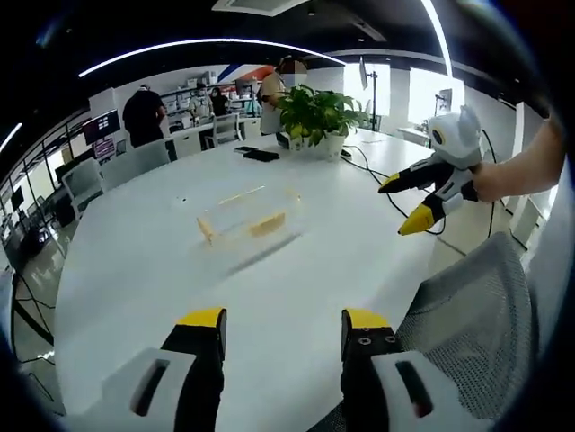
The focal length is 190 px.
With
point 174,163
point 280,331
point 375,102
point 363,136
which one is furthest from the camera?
point 375,102

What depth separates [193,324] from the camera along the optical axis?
8.2cm

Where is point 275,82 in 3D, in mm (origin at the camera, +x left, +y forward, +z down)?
(85, 1341, -1241)

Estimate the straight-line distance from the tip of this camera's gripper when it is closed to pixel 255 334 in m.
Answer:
0.132

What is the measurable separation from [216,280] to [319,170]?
521 mm

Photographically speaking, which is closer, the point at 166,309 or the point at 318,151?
the point at 166,309

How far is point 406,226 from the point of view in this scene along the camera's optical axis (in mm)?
195

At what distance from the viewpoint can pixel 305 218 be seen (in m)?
0.418

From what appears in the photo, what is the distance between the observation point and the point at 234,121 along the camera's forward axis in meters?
2.903

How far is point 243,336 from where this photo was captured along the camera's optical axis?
21.0 cm

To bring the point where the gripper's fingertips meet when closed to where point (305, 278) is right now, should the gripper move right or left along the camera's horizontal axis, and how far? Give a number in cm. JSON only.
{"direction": "right", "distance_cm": 3.4}

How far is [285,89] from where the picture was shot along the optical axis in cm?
142.8

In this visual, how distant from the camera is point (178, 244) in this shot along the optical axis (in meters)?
0.352

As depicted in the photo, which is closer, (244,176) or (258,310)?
(258,310)

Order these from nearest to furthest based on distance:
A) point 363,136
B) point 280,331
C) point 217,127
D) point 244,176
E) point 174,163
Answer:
point 280,331 < point 244,176 < point 174,163 < point 363,136 < point 217,127

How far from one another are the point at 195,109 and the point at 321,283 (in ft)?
16.031

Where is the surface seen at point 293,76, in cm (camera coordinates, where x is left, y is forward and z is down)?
(-7.8, 139.1, -137.8)

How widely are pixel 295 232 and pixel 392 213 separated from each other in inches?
10.20

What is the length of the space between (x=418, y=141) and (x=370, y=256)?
11.114 feet

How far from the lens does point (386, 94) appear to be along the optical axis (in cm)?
426.9

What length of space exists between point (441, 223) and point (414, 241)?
15.8cm

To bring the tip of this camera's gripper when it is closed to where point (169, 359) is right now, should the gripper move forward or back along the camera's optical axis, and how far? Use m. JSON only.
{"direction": "back", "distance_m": 0.076}

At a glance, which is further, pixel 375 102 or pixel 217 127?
pixel 217 127

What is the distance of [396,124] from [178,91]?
6568 mm

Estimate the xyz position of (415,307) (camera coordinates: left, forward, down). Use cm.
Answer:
(-20.6, 22.7, 13.3)

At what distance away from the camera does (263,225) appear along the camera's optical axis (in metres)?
0.287

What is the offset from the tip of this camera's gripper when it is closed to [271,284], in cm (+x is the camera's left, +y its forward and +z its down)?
(1.8, 15.4, 4.3)
